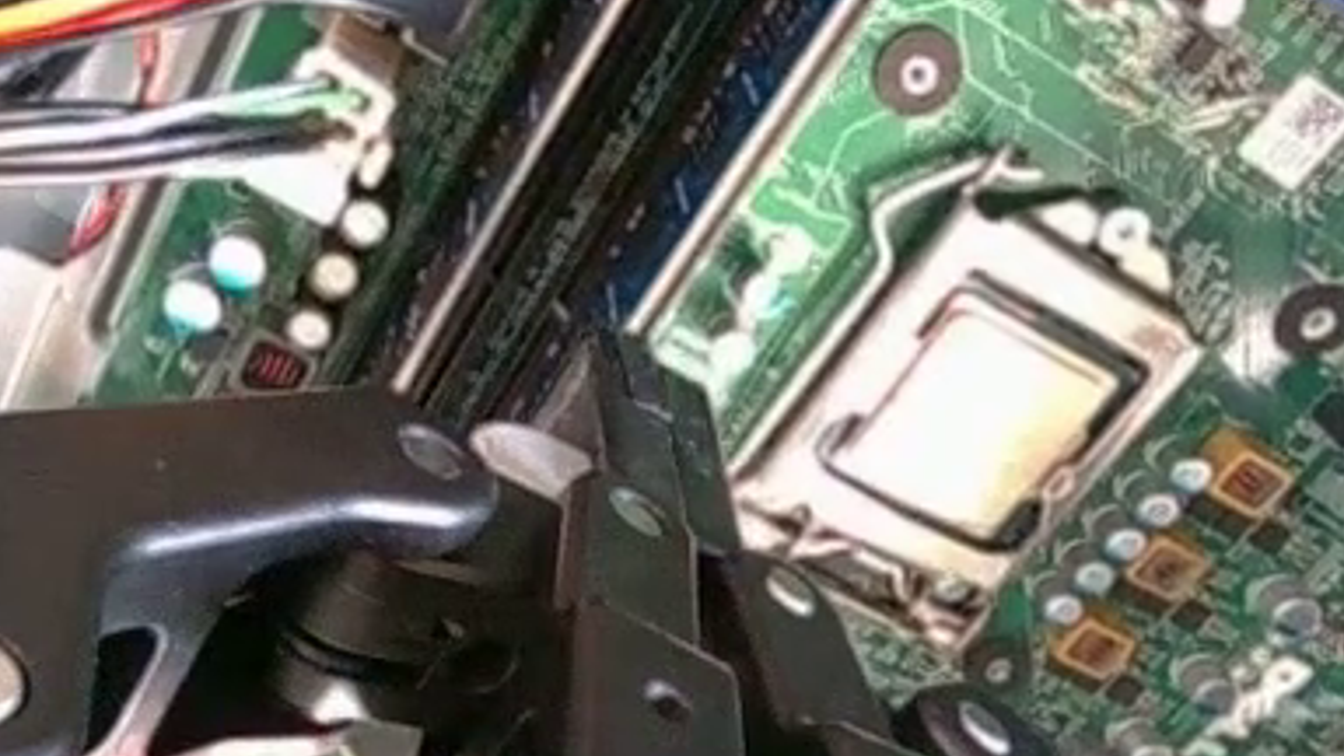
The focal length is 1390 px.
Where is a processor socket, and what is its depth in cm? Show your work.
Position in the image: (1002, 362)
Edges: (862, 595), (1085, 203)
Size in pixels = sqrt((1085 - 862)^2 + (595 - 203)^2) = 451 px
Actual size: about 7.0 cm
Distance from the camera = focal length * actual size / size in pixels = 1390 * 7.0 / 451 = 21.6 cm
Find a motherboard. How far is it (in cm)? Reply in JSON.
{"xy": [1128, 222], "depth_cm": 19.4}
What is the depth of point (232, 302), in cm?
20.3
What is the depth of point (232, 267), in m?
0.192
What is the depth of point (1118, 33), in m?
0.183
